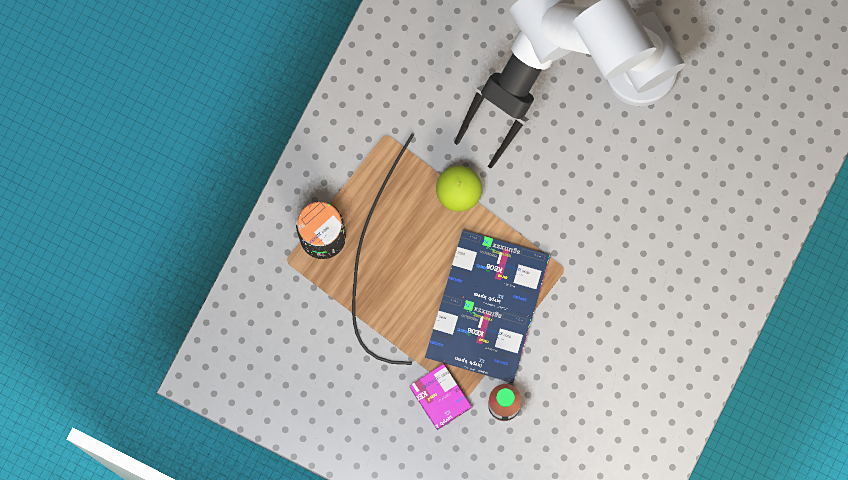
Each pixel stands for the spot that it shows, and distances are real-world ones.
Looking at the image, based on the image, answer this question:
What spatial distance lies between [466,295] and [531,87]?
0.390 metres

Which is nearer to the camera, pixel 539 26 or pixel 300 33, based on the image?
pixel 539 26

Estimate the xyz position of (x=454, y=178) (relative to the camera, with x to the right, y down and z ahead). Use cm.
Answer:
(5.3, -10.6, 473.5)

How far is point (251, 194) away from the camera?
5.726 m

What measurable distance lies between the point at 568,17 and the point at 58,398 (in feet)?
5.533

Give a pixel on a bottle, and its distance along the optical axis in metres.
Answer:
(504, 402), 4.618 metres

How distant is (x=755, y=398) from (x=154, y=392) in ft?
4.053

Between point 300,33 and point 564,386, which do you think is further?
point 300,33

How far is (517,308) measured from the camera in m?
4.758

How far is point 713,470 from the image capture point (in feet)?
18.437

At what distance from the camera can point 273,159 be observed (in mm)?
5738

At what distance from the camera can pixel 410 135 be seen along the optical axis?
4818 millimetres

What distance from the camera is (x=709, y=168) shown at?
15.782ft

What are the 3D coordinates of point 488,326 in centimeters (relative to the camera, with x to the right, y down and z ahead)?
(11.2, 15.0, 475.3)

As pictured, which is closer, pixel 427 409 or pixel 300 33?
pixel 427 409

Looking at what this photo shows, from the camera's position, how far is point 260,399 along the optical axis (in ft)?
15.584

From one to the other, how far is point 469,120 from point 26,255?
4.514 ft

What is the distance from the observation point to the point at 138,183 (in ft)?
18.805
